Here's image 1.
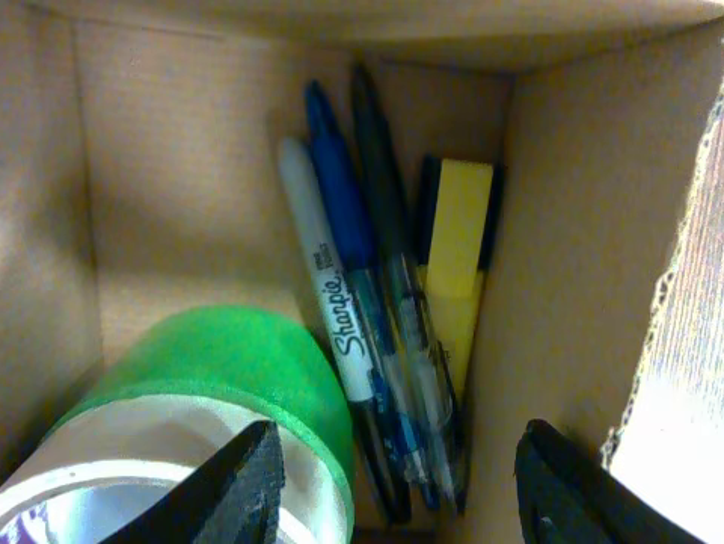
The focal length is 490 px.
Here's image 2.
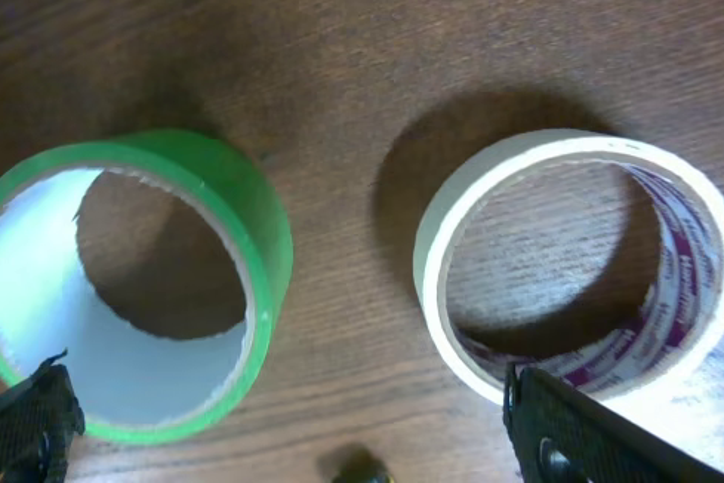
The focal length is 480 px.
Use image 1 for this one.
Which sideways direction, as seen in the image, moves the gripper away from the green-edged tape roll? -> Right
